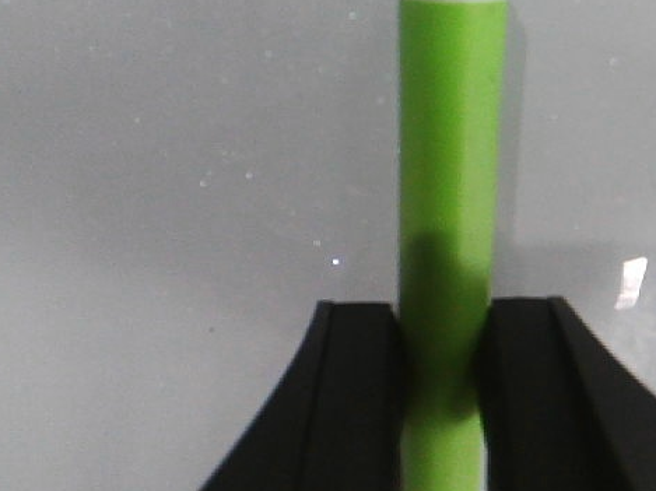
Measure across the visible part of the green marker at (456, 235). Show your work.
Actual span ≈ 1.4 cm
Opposite edges: (400, 235), (493, 235)
Span in the image = 493 - 400 = 93 px
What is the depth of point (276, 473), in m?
0.077
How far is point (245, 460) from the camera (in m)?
0.078
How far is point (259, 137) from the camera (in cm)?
12.7
